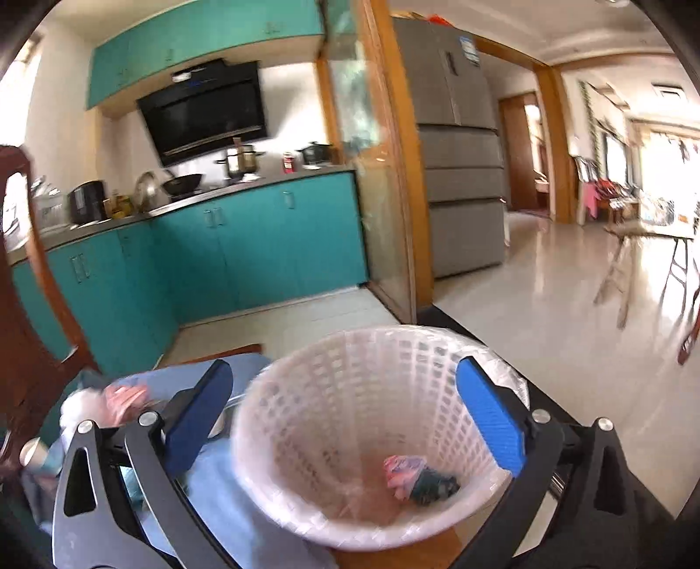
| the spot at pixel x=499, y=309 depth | 1248 mm |
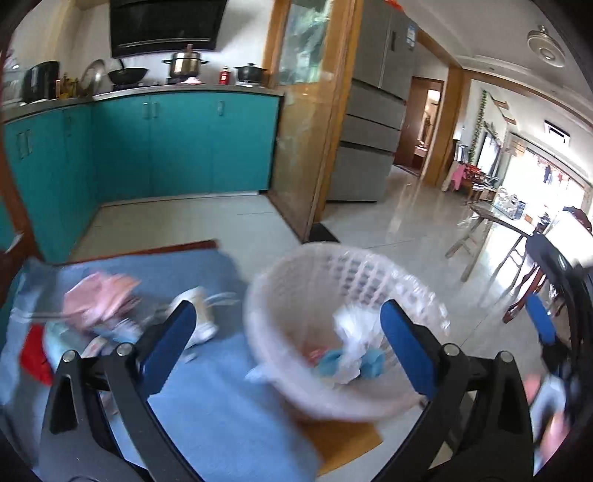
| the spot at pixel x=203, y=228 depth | 1236 mm |
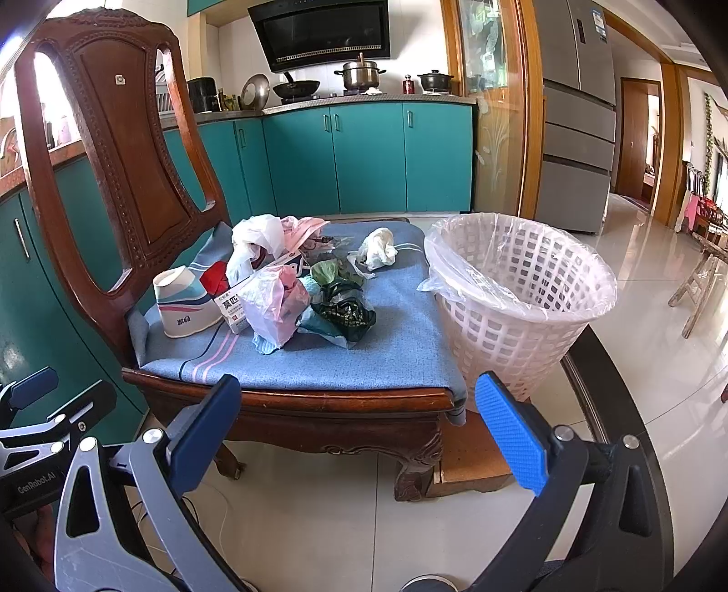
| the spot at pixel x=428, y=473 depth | 378 mm |
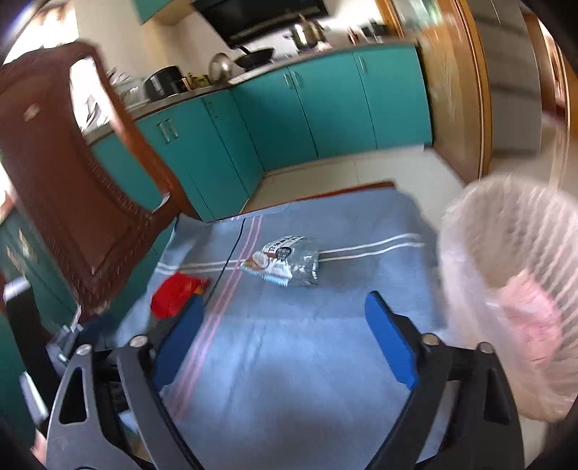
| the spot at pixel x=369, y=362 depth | 149 mm |
